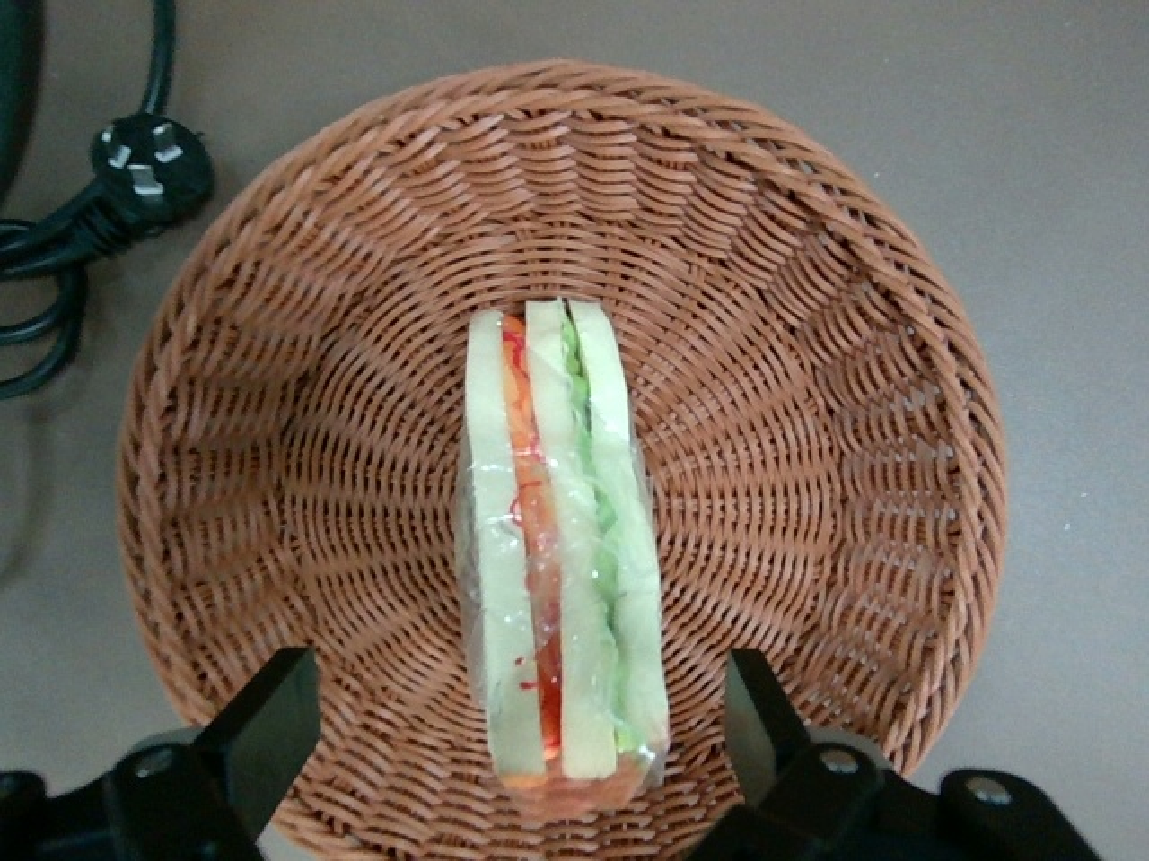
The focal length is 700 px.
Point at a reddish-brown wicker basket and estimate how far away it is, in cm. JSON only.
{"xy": [842, 447], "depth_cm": 26.0}
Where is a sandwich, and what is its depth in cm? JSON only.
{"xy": [548, 576], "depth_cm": 18.0}
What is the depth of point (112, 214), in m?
0.255
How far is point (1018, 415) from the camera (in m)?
0.273
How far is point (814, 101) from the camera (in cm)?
26.0
